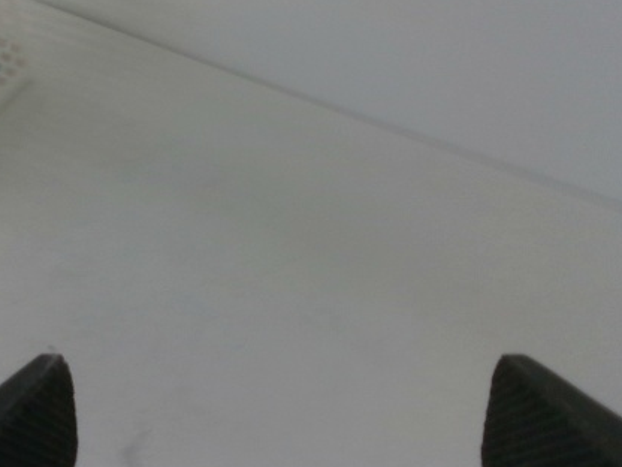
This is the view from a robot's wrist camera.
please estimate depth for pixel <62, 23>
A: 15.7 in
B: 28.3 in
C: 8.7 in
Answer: B
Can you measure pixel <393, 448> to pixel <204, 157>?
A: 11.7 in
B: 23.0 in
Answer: A
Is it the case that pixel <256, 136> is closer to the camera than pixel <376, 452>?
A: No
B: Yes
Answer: A
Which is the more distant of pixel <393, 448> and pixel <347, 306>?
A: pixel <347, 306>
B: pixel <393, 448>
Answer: A
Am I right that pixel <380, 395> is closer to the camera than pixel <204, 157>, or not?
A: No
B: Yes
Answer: B
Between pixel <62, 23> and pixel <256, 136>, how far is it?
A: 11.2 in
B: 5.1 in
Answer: A
